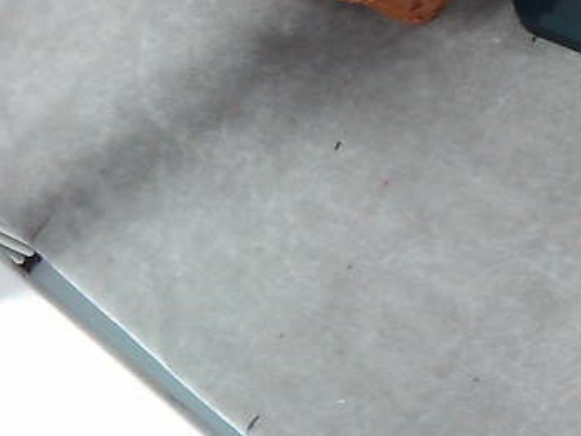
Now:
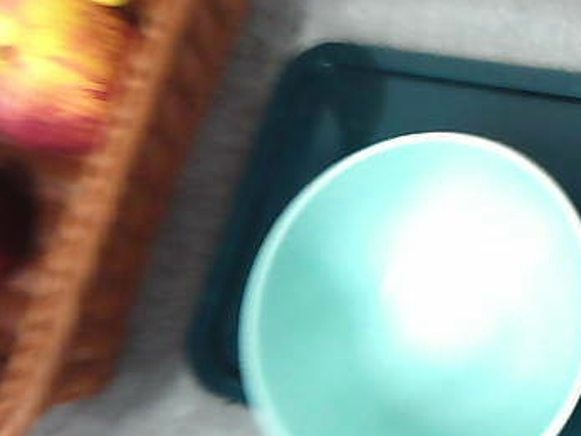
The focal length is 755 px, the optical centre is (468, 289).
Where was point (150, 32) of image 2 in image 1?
out of view
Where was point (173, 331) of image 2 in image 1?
out of view
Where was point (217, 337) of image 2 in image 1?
out of view
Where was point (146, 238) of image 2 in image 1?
out of view
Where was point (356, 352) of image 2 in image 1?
out of view
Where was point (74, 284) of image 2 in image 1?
out of view
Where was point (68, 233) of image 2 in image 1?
out of view
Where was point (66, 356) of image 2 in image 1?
out of view
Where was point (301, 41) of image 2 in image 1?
out of view
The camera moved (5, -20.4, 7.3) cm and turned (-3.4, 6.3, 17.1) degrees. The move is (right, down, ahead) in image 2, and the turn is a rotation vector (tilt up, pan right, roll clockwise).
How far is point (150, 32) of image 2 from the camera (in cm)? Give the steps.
Same point in image 1: out of view, so can't triangulate
Depth by eye ~ 29.2 cm
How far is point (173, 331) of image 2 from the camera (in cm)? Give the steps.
Same point in image 1: out of view, so can't triangulate
Depth by eye ~ 33.8 cm
